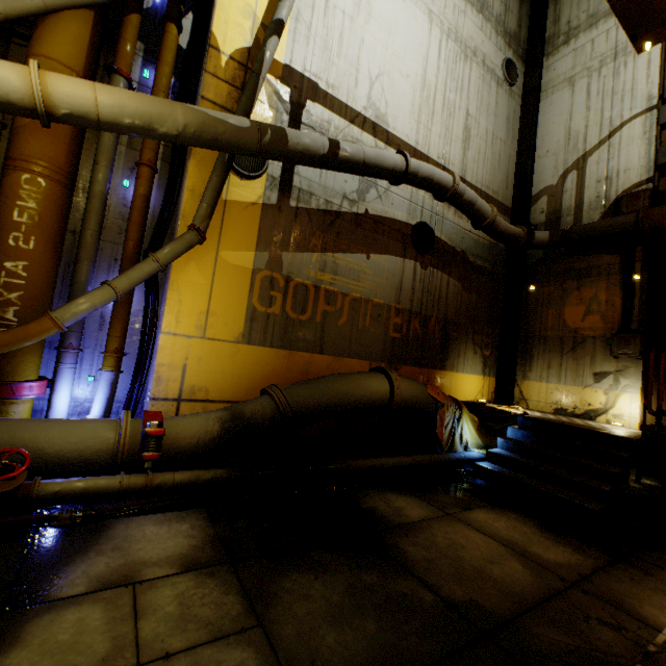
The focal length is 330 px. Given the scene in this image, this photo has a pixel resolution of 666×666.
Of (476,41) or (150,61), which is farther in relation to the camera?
(476,41)

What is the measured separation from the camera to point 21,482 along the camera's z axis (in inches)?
123

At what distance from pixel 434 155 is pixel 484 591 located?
9.15m

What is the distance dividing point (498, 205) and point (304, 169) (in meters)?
6.84

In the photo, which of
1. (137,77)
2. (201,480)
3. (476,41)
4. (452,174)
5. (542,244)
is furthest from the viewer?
(476,41)

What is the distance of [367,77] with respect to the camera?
7.55 metres

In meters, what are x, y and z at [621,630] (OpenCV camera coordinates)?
(2.39, 2.46, 2.75)

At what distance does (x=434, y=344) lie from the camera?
8.80 meters

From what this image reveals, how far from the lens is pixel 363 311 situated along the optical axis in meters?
7.53

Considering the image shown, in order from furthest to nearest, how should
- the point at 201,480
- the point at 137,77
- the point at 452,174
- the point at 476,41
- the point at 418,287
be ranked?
the point at 476,41, the point at 418,287, the point at 452,174, the point at 137,77, the point at 201,480

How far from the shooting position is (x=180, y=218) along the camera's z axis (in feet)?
18.0

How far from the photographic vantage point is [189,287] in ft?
18.2

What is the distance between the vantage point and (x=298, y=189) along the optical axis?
6.62m

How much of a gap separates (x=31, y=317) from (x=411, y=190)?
7855 mm

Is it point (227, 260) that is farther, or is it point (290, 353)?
point (290, 353)

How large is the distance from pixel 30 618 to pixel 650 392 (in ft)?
28.9

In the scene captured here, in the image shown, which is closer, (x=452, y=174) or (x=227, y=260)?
(x=227, y=260)

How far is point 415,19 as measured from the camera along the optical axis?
27.4ft

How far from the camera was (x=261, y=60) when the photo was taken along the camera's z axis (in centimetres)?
570

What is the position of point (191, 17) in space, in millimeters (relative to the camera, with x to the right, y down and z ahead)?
(-2526, -5657, 5965)

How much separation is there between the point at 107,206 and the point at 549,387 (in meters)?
10.9

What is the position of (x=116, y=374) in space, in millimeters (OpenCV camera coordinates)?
(-3296, 624, 5059)

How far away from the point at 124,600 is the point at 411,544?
2710 millimetres
